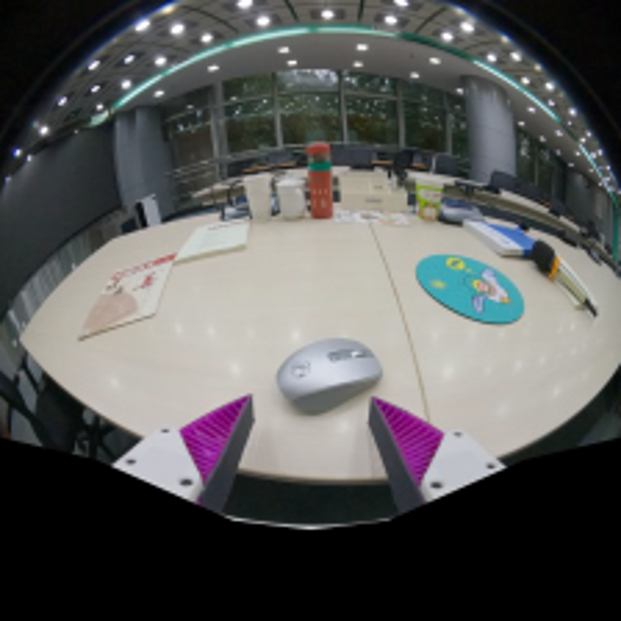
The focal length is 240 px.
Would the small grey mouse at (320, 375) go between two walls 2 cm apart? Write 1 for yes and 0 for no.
0
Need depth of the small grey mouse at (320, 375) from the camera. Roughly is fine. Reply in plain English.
Looking through the camera, the small grey mouse at (320, 375) is about 20 cm away.
